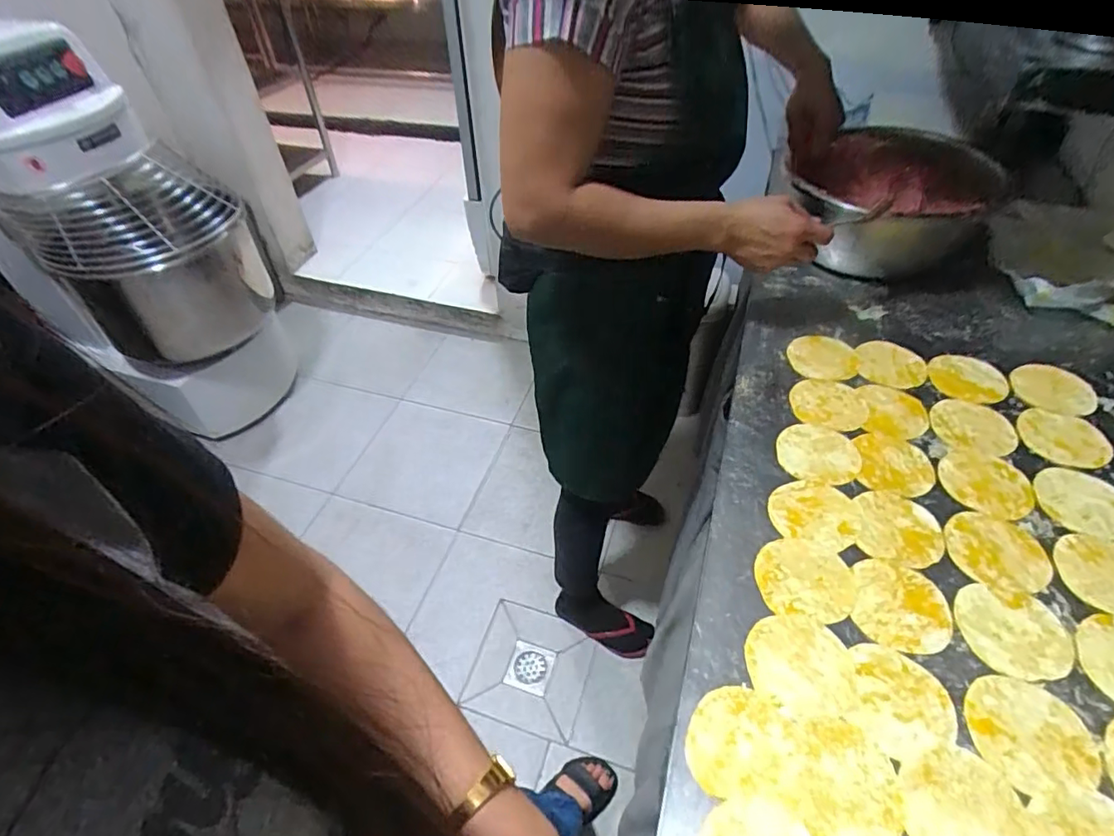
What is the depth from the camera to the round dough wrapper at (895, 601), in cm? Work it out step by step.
Edge pixels: (850, 614), (951, 614)
True size across the view ≈ 8.8 cm
Size in the image = 951 - 850 = 101 px
Focal length ≈ 560 px
Depth = focal length * true size / size in the image = 560 * 8.8 / 101 = 48.8 cm
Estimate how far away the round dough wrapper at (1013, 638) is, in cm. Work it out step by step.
Edge pixels: (954, 619), (1075, 651)
True size across the view ≈ 10.6 cm
Size in the image = sqrt((1075 - 954)^2 + (651 - 619)^2) = 125 px
Depth = focal length * true size / size in the image = 560 * 10.6 / 125 = 47.5 cm
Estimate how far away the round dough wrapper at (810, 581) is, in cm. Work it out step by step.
Edge pixels: (755, 581), (854, 581)
True size across the view ≈ 9.1 cm
Size in the image = 854 - 755 = 99 px
Depth = focal length * true size / size in the image = 560 * 9.1 / 99 = 51.5 cm
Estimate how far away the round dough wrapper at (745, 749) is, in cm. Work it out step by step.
Edge pixels: (727, 685), (727, 799)
True size across the view ≈ 8.6 cm
Size in the image = 799 - 685 = 114 px
Depth = focal length * true size / size in the image = 560 * 8.6 / 114 = 42.2 cm
